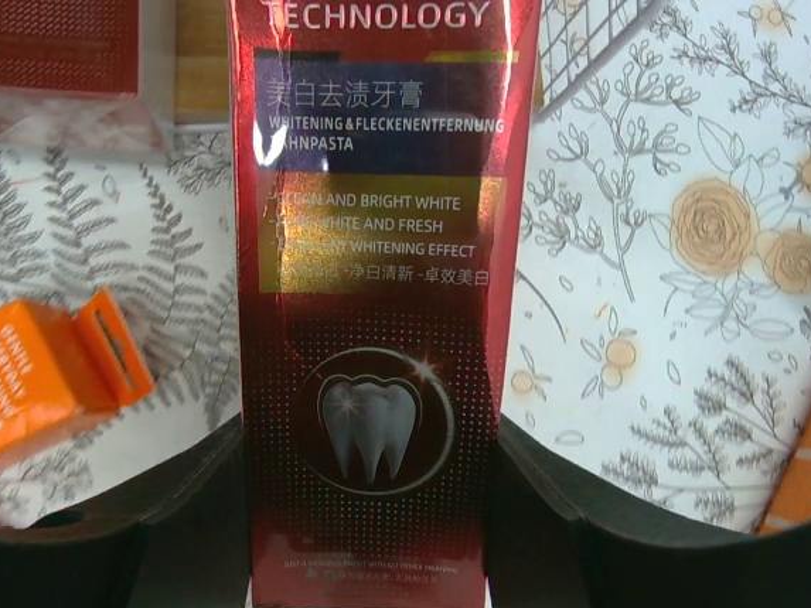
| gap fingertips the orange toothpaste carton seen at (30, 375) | 96 mm |
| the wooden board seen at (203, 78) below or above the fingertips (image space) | Above |
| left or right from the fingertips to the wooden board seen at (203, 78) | Left |
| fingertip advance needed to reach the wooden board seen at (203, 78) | 102 mm |
